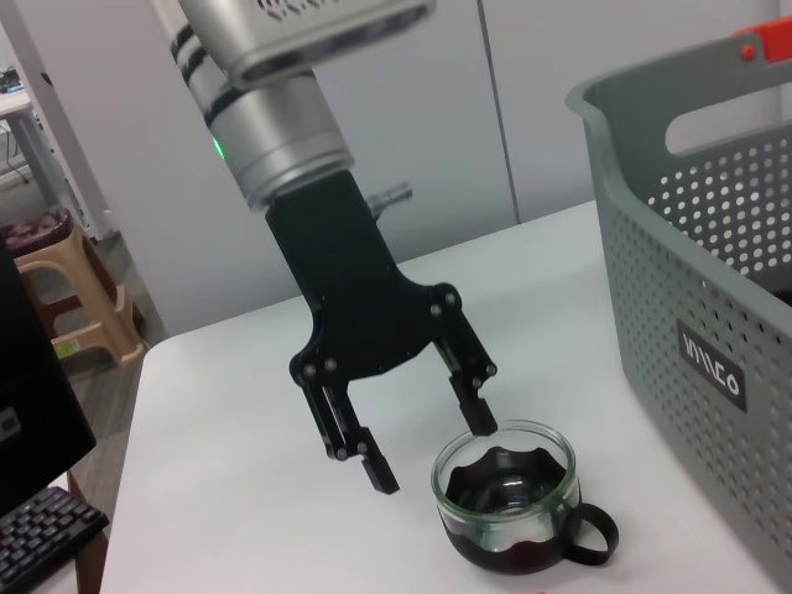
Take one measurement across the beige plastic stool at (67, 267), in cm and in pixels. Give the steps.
Physical size ≈ 46.3 cm
Opposite edges: (43, 217), (105, 348)
Size in the image = √((105 − 43)² + (348 − 217)²) = 145 px
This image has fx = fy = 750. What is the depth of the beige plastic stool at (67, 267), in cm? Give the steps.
Distance from the camera = focal length × physical size / size in the image = 750 × 46.3 / 145 = 239.5 cm
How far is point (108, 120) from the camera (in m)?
0.683
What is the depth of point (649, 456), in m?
0.429
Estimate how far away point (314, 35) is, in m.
0.300
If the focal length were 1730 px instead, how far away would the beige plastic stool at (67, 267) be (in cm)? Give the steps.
Distance from the camera = focal length × physical size / size in the image = 1730 × 46.3 / 145 = 552.4 cm
